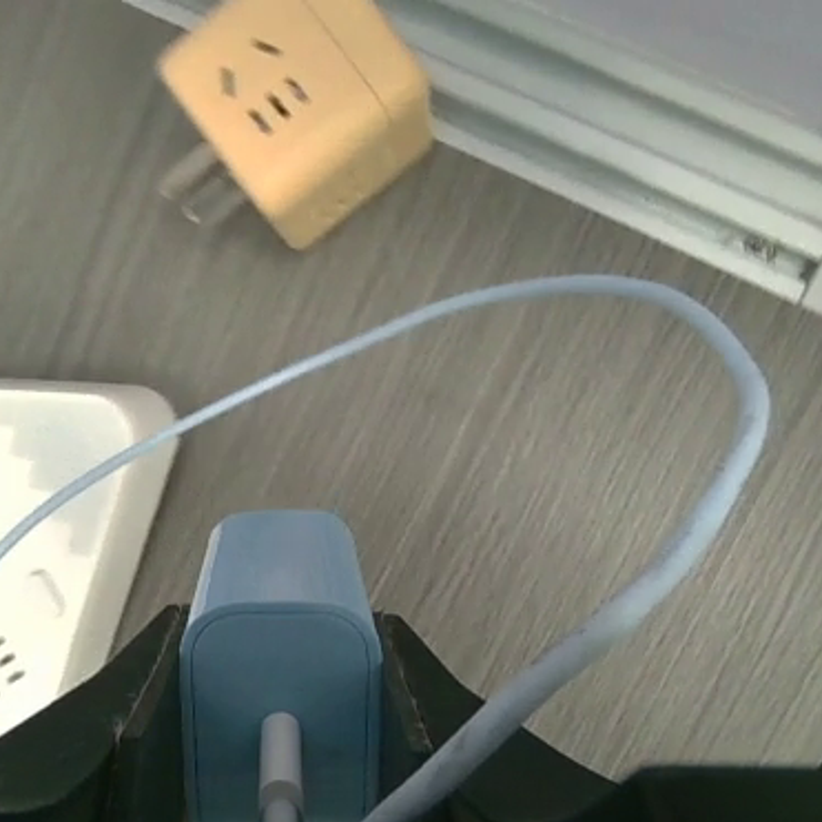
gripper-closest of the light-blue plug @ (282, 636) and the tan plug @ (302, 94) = light-blue plug
